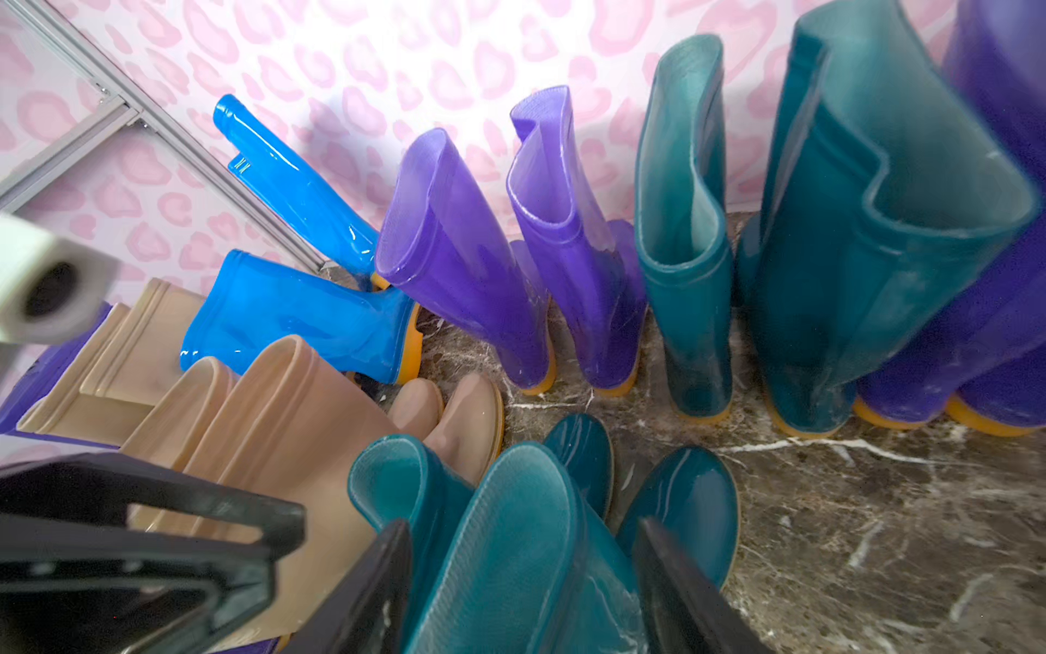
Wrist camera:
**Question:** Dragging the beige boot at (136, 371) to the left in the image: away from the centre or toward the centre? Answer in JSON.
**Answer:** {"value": "away from the centre"}

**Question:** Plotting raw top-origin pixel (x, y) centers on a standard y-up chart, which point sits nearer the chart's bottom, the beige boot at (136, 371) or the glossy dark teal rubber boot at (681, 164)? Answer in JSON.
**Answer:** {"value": "the glossy dark teal rubber boot"}

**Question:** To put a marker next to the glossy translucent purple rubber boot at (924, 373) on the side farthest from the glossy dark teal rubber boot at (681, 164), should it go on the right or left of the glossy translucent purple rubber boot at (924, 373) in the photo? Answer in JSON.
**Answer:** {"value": "right"}

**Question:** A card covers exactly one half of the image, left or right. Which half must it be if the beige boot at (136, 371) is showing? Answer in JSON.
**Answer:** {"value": "right"}

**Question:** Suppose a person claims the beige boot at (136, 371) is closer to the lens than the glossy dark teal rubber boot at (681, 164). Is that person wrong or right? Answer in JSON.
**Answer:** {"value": "wrong"}

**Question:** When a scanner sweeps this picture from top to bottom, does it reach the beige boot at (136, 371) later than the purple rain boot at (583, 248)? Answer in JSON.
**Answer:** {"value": "yes"}

